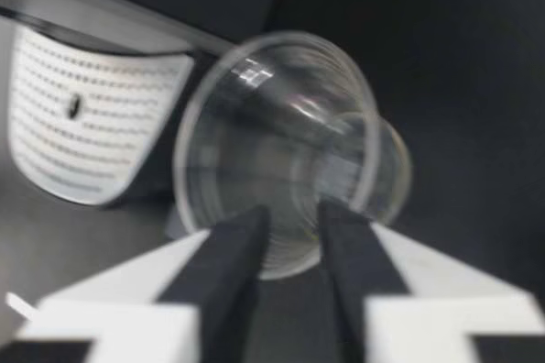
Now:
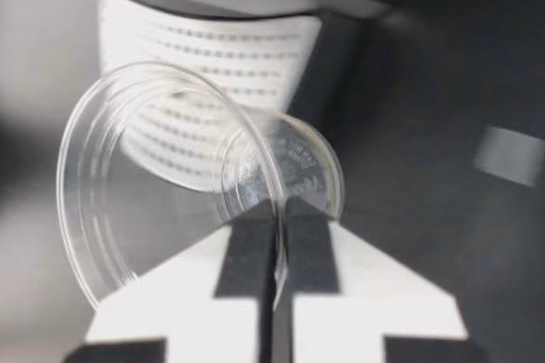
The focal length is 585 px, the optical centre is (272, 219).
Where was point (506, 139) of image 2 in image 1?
[331, 163]
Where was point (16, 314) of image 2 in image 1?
out of view
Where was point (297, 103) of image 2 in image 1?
[173, 128]
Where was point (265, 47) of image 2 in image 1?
[149, 79]
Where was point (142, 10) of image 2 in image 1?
[51, 43]
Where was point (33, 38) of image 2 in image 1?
out of view
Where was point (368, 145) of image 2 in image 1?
hidden
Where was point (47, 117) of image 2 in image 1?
out of view
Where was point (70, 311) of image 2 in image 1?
out of view
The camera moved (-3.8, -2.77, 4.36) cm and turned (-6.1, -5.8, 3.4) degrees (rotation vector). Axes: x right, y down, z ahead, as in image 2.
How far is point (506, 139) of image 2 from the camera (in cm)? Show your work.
Match in image 1: (331, 163)
Lens distortion: small
Without the rotation = (331, 163) rotated by (6.1, 5.8, -3.4) degrees = (388, 93)
Shift in x = 388 - 506 = -118 px
Pixels from centre = 388 - 272 = 116 px
Depth = (focal length * move right - pixels from centre * move ahead) / shift = (585 * (-3.8) - 116 * 4.36) / (-118) = (-2223 - 505.76) / (-118) = -2728.76 / (-118) = 23.1 cm
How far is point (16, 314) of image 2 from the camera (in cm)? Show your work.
Match in image 1: out of view, so can't triangulate
Depth by eye ≈ 54.8 cm
